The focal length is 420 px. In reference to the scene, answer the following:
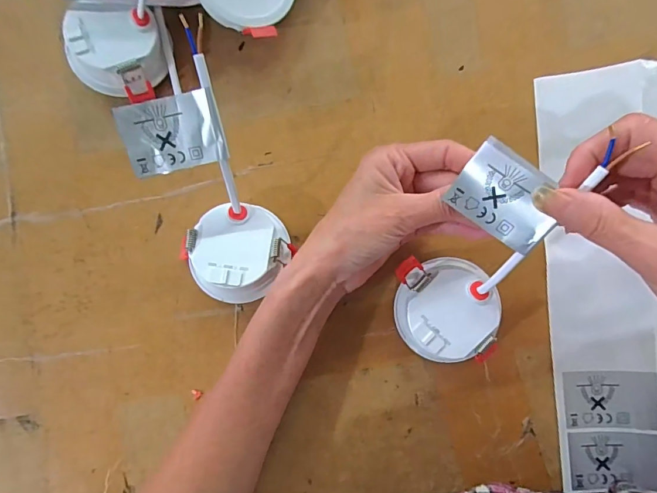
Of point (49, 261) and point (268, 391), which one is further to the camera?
point (49, 261)

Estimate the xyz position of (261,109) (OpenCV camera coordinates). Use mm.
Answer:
(-50, -101, 315)

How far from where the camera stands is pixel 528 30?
31.3 centimetres

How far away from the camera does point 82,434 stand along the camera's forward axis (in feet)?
0.994

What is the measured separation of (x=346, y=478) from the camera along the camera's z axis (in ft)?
0.968

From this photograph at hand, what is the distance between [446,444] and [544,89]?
0.871 ft

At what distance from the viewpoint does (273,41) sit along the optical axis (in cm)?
31.8

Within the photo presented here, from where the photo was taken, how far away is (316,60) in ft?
1.044

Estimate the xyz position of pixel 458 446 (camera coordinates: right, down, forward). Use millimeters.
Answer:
(93, 145, 293)

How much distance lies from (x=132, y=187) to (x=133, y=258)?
0.175ft

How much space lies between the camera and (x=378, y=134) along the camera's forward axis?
1.021ft

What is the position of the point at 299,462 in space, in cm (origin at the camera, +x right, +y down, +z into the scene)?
(-2.1, 15.9, 29.8)

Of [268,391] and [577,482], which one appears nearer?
[268,391]

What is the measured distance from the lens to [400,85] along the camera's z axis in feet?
1.033

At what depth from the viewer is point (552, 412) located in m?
0.292

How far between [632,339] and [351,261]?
0.681 ft

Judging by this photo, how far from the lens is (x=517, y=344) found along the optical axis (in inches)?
11.78

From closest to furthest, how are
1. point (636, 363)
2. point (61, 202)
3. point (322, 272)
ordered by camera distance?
point (322, 272) → point (636, 363) → point (61, 202)

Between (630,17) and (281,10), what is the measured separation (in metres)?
0.250

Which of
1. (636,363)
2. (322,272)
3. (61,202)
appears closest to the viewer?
(322,272)

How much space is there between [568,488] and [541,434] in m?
0.040

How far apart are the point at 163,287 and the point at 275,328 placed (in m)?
0.113

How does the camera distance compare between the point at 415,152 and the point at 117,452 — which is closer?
the point at 415,152
